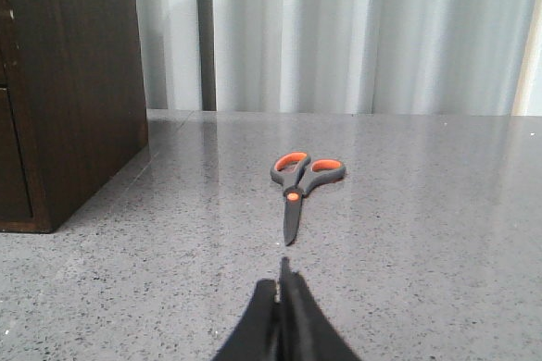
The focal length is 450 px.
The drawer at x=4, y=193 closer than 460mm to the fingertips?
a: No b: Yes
b

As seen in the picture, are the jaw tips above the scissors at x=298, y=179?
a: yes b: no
b

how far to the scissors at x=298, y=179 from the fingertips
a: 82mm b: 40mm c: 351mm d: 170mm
c

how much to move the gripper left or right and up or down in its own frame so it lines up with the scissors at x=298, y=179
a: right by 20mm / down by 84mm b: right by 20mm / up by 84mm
a

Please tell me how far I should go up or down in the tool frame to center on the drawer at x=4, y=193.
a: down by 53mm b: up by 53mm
a

